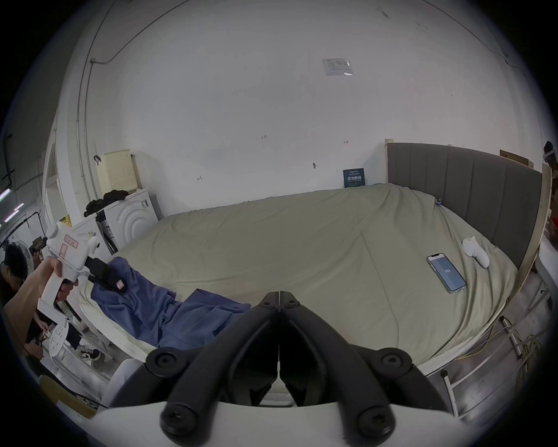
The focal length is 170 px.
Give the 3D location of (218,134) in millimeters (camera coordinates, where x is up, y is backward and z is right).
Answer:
(727, -1168, -501)

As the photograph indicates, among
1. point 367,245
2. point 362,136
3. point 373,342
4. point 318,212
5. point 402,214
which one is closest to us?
point 373,342

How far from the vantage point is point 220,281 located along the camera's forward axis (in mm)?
453

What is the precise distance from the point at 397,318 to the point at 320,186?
3.758 ft

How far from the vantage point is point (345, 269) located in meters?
0.41

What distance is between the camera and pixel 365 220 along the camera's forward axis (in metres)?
0.61

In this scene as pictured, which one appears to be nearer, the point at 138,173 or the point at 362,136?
the point at 362,136

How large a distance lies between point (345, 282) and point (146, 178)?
6.592ft

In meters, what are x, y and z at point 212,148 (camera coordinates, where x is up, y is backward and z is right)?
(0.628, -1.222, -0.564)

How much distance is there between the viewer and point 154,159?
4.222ft

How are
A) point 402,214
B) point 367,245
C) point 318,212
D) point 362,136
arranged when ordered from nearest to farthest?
point 367,245, point 402,214, point 318,212, point 362,136

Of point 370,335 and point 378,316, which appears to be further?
point 378,316

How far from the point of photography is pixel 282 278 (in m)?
0.43

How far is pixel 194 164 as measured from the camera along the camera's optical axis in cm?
128.8

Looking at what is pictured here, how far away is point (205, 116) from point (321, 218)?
1245 millimetres

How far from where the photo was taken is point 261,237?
0.66 m

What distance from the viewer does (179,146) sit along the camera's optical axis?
48.23 inches

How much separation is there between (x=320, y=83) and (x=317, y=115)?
11.11 inches

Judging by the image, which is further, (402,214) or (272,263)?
(402,214)

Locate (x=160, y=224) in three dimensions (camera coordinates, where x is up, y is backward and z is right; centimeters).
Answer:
(-0.9, -115.4, -99.9)

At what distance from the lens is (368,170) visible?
3.835 ft

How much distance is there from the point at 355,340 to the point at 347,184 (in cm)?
120.9

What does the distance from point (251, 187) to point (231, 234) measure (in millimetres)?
694
